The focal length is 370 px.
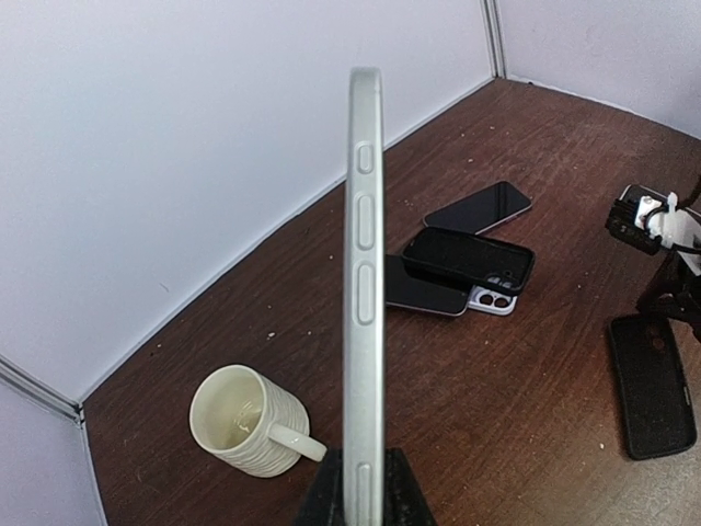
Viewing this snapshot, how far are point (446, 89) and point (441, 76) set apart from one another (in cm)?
3.4

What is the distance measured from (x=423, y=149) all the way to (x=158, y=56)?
461mm

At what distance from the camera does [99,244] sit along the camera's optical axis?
448 millimetres

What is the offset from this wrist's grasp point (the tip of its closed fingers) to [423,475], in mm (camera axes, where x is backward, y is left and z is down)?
(-209, -57, 131)

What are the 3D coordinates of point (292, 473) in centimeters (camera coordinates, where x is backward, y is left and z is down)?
(-33.8, 6.9, 20.4)

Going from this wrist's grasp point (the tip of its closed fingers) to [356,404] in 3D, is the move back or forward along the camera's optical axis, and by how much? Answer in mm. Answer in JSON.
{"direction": "back", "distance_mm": 28}

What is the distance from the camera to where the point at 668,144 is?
18.01 inches

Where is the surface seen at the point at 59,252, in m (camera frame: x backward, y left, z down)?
(-0.411, 0.435, -0.032)

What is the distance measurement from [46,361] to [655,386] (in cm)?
83.7

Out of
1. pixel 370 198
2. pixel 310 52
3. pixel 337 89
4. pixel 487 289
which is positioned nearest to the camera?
pixel 370 198

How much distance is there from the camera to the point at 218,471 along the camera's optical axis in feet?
1.178

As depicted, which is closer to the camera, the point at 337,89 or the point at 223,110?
the point at 223,110

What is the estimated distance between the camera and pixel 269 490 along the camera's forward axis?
33.1cm

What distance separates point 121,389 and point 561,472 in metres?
0.605

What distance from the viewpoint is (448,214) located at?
0.495 metres

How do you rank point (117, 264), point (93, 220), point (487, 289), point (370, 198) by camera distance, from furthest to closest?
point (117, 264) > point (93, 220) > point (487, 289) > point (370, 198)

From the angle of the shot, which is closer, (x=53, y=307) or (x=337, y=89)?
(x=53, y=307)

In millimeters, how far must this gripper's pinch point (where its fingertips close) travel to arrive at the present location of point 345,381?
43

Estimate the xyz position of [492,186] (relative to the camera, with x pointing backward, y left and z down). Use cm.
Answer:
(-50.5, -19.3, -12.8)

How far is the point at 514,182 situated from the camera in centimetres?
50.7

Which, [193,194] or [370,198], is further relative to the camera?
[193,194]

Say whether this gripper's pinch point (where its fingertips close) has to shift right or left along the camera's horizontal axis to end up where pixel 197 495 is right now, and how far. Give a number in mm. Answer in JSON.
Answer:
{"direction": "left", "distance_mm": 188}

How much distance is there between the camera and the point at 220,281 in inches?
22.38

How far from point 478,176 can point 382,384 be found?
53.5 cm

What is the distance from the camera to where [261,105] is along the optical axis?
0.512 m

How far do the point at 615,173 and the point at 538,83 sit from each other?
422mm

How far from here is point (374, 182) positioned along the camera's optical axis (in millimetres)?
74
